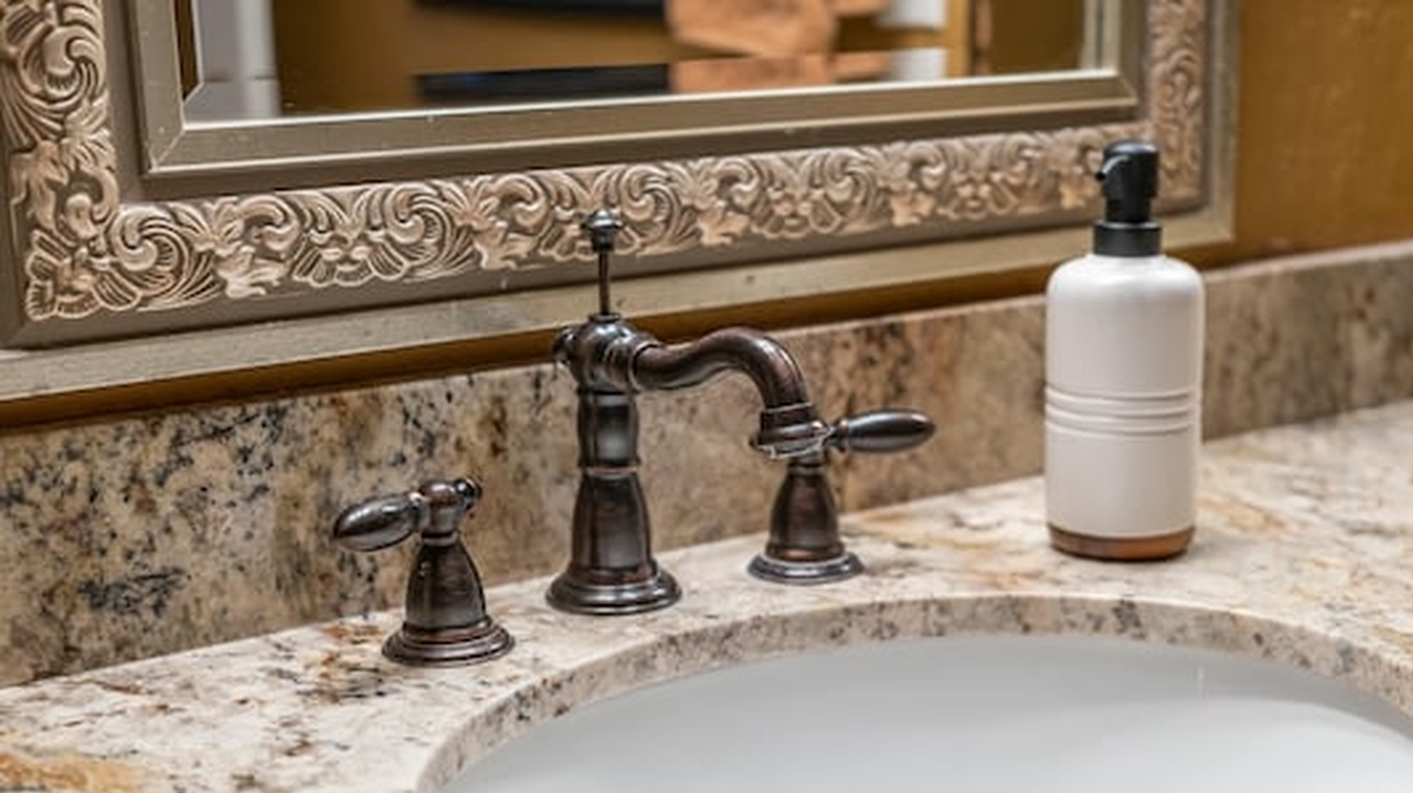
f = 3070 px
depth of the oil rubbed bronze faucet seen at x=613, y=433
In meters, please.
It's 1.37 m away.
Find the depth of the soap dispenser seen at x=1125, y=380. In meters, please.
About 1.44 m from the camera.
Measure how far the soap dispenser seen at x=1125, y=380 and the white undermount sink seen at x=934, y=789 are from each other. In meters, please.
Around 0.21 m, point to point.
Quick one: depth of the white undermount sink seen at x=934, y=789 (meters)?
1.40 m.
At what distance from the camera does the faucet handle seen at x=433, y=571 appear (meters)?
About 1.31 m from the camera.
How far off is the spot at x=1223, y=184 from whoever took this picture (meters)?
Depth: 1.66 m.
